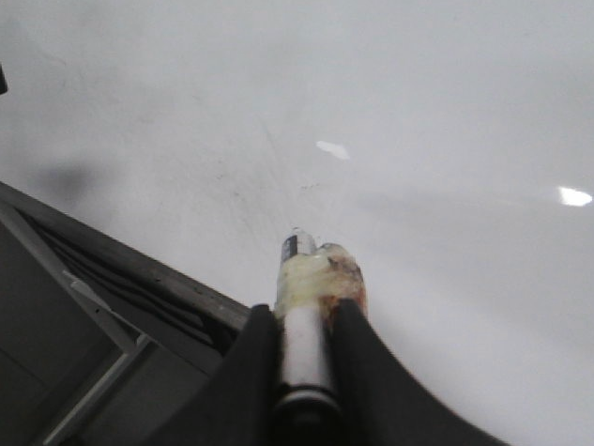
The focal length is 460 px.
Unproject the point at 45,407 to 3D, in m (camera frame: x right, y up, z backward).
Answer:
(-0.674, -0.495, -1.259)

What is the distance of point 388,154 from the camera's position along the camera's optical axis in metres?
0.263

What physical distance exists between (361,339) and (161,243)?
1.063 ft

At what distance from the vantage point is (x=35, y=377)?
1.198 m

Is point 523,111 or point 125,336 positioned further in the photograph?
point 125,336

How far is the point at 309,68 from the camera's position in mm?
287

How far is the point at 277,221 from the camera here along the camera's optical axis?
0.316 meters

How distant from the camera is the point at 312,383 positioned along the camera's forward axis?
8.2 centimetres

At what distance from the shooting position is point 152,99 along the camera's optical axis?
0.375m

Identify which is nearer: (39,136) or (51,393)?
(39,136)

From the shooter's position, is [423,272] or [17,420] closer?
[423,272]

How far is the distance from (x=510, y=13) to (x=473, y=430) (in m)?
0.216

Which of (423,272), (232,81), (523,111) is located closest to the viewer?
(523,111)

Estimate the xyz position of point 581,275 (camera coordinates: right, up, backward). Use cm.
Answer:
(13.1, -2.4, -21.3)

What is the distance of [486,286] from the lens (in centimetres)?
23.9

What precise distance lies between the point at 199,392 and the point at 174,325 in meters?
0.600

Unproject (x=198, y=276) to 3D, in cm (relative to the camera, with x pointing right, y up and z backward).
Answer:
(-7.8, -4.3, -36.8)

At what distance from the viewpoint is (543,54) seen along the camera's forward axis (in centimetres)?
21.3

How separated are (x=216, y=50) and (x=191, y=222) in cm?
13.1

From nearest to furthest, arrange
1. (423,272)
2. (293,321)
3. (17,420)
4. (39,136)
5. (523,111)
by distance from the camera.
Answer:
(293,321) < (523,111) < (423,272) < (39,136) < (17,420)

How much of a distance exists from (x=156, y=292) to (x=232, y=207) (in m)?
0.123

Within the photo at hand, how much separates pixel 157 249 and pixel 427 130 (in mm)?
250

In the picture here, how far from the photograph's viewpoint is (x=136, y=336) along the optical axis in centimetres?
133.2
